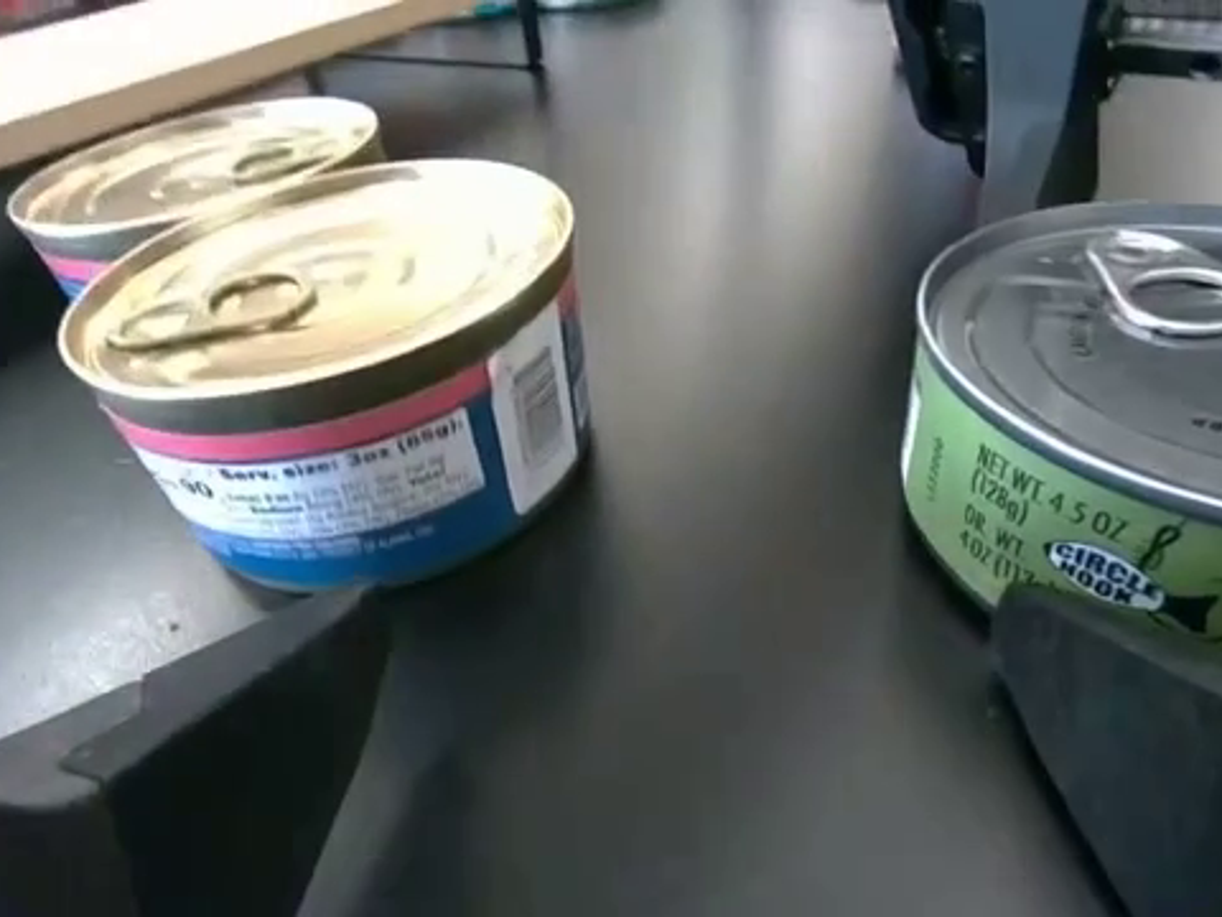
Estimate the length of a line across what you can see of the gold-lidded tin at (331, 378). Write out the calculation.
Physical size ≈ 7.1 cm
Edge pixels: (100, 399), (581, 356)
Size in pixels = √((581 - 100)² + (399 - 356)²) = 483 px
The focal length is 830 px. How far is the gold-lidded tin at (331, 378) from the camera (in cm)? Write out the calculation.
Distance from the camera = focal length · physical size / size in pixels = 830 · 7.1 / 483 = 12.2 cm
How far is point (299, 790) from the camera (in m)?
0.083
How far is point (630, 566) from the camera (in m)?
0.130
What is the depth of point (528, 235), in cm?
13.2
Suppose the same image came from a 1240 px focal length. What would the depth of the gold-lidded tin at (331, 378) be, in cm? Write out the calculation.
Distance from the camera = focal length · physical size / size in pixels = 1240 · 7.1 / 483 = 18.2 cm
